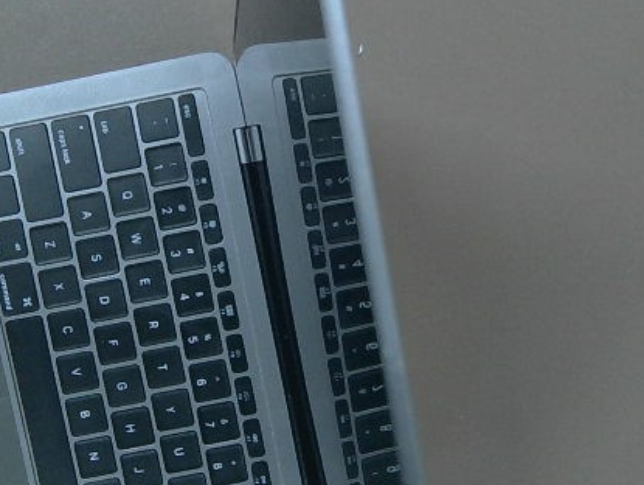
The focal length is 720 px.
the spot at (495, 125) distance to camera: 31.7 cm.
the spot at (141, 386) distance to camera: 32.0 cm.
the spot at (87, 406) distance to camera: 32.1 cm.
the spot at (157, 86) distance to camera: 31.6 cm.
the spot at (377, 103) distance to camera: 31.9 cm.
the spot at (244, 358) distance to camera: 31.9 cm.
